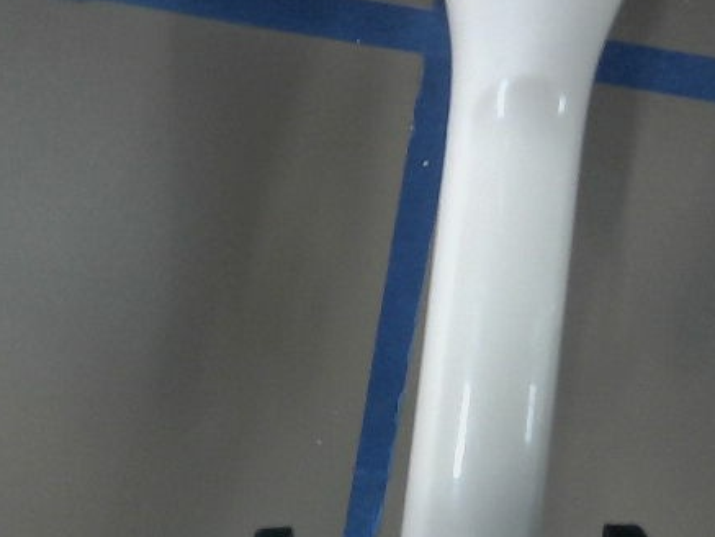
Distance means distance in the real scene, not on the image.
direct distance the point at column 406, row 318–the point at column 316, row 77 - 6.5 cm
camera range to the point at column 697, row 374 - 19.7 cm
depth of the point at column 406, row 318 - 19.7 cm
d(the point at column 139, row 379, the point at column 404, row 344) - 7.3 cm
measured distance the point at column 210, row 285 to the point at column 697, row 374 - 13.1 cm
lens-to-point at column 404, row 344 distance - 20.0 cm
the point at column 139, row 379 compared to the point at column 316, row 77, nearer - the point at column 316, row 77
